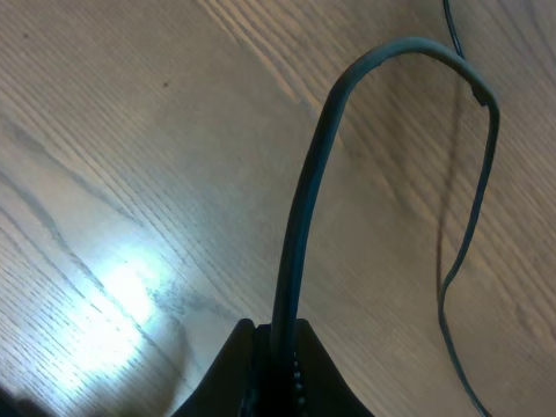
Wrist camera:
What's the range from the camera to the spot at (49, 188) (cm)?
33.7 centimeters
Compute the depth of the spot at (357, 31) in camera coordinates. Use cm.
35.4 centimeters
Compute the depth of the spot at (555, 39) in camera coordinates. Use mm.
371 millimeters
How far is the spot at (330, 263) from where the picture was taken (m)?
0.362 meters
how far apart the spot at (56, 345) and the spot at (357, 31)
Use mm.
407 millimeters
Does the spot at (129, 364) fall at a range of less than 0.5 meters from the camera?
yes
